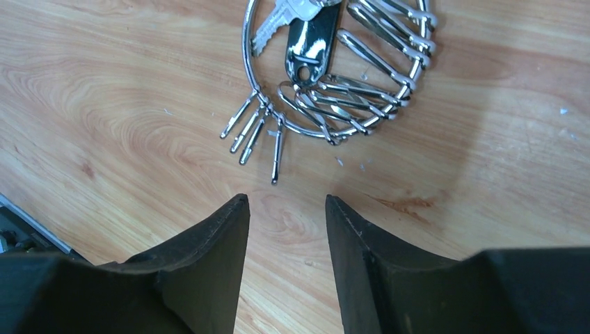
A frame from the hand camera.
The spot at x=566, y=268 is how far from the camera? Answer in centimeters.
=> It's roughly 3.3 centimeters from the lens.
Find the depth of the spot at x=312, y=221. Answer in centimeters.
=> The spot at x=312, y=221 sits about 16.1 centimeters away.
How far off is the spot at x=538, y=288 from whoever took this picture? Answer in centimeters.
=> I'd say 3.1 centimeters.
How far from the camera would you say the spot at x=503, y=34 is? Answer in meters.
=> 0.101 meters or so.
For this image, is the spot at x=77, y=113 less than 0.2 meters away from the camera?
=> No.
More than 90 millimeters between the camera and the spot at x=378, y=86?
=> Yes.
